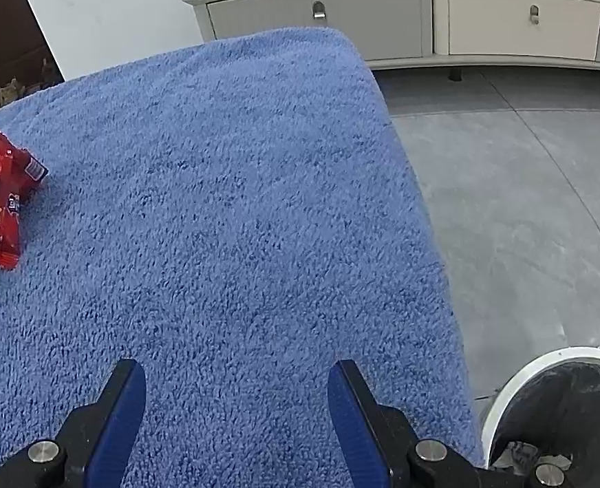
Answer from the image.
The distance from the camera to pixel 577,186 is 35 in.
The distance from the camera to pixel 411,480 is 3 in.
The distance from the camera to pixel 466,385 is 6 in.
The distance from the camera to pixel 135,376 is 4 in.
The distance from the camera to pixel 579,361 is 14 in.
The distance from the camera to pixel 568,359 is 14 in.
